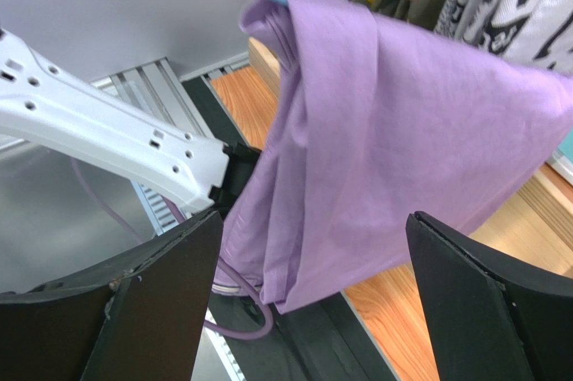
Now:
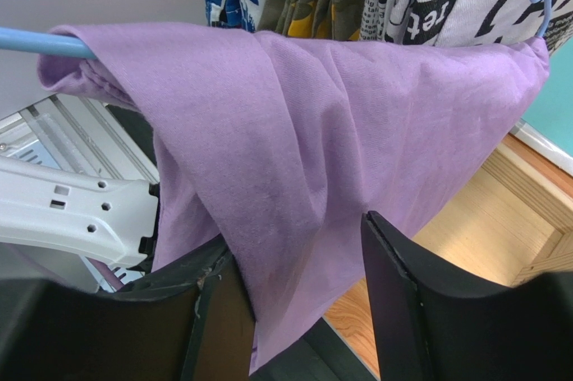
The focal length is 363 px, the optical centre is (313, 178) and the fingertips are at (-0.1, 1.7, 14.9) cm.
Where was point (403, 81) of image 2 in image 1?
[473, 72]
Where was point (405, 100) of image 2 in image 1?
[471, 87]
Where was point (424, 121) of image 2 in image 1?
[482, 110]
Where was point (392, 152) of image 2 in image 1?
[449, 125]
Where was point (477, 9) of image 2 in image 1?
[539, 35]
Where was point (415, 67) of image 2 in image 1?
[484, 64]
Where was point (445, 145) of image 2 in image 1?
[493, 138]
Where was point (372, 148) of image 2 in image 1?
[436, 117]
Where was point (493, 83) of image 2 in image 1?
[540, 95]
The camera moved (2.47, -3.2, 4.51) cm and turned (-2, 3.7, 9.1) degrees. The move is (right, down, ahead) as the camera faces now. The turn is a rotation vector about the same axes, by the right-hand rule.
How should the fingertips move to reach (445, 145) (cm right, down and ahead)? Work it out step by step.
Match in image 1: (493, 138)
Lens distortion: small
Corrected for the turn = (493, 138) rotated by (2, -3.7, -9.1) degrees = (456, 101)
Disparity in y = 101 - 145 = -44 px
Pixels from centre = 101 - 178 = -77 px
Depth = (focal length * move down - pixels from centre * move ahead) / disparity = (363 * (-3.2) - (-77) * 4.51) / (-44) = (-1161.6 - (-347.27)) / (-44) = -814.33 / (-44) = 18.5 cm
Right of the camera = (x - centre x) * depth / focal length = (445 - 313) * 18.5 / 363 = 6.7 cm
Down from the camera = (y - centre y) * depth / focal length = (145 - 178) * 18.5 / 363 = -1.7 cm
From the fingertips = (right, down, depth) - fingertips = (6.7, -1.7, 18.5) - (-0.1, 1.7, 14.9) = (6.8, -3.4, 3.6) cm
Between the fingers? no
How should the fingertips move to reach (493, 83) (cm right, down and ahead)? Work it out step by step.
Match in image 1: (540, 95)
Lens distortion: small
Corrected for the turn = (540, 95) rotated by (2, -3.7, -9.1) degrees = (494, 53)
Disparity in y = 53 - 83 = -30 px
Pixels from centre = 53 - 178 = -125 px
Depth = (focal length * move down - pixels from centre * move ahead) / disparity = (363 * (-3.2) - (-125) * 4.51) / (-30) = (-1161.6 - (-563.75)) / (-30) = -597.85 / (-30) = 19.9 cm
Right of the camera = (x - centre x) * depth / focal length = (493 - 313) * 19.9 / 363 = 9.9 cm
Down from the camera = (y - centre y) * depth / focal length = (83 - 178) * 19.9 / 363 = -5.2 cm
From the fingertips = (right, down, depth) - fingertips = (9.9, -5.2, 19.9) - (-0.1, 1.7, 14.9) = (10.0, -6.9, 5.0) cm
Between the fingers? no
